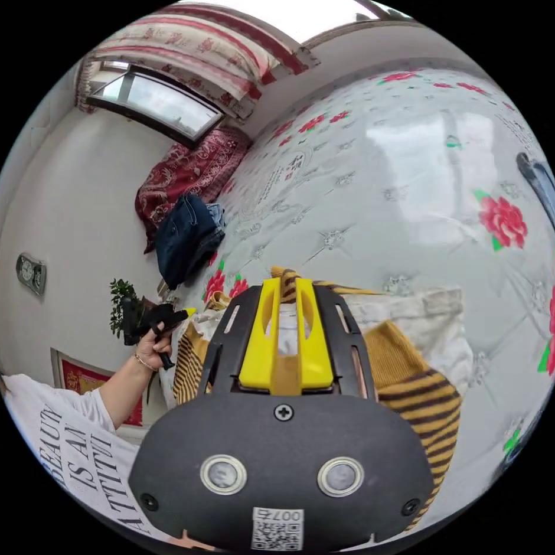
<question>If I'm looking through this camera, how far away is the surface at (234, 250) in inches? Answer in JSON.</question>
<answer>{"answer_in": 19.6}</answer>
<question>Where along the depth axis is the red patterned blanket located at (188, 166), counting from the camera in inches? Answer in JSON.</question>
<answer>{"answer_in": 40.7}</answer>
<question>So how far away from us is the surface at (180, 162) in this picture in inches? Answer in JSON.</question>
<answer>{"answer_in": 40.0}</answer>
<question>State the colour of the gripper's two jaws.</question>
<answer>Yellow</answer>
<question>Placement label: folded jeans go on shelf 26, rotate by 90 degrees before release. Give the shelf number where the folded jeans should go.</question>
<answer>Shelf 26</answer>
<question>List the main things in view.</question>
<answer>Gripper, bed cover, clothes, jeans, red blanket, curtain, window, clock, plant, person's arm</answer>
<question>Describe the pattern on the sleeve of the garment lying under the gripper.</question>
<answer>Dark and mustard-yellow stripes</answer>
